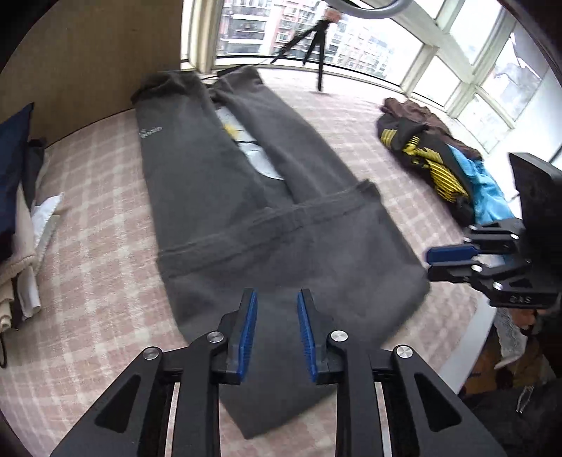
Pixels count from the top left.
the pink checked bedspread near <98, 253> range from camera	14.5 centimeters
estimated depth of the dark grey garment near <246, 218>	19.4 centimeters
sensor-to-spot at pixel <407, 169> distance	31.7 centimeters
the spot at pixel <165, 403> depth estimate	5.0 centimeters
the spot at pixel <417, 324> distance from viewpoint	18.6 centimeters
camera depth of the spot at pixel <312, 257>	19.0 centimeters
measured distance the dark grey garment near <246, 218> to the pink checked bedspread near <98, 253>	14.5 centimeters
